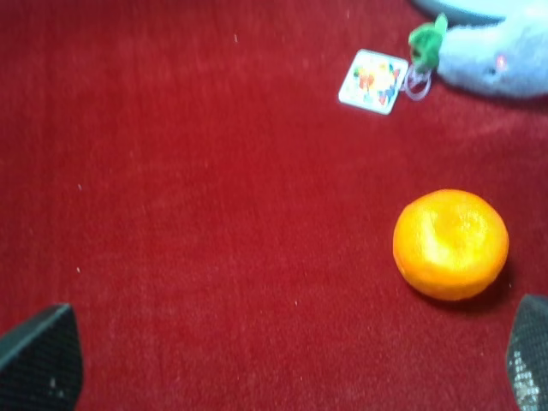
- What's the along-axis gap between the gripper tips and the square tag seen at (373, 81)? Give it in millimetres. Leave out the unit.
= 374
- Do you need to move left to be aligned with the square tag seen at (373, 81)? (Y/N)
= N
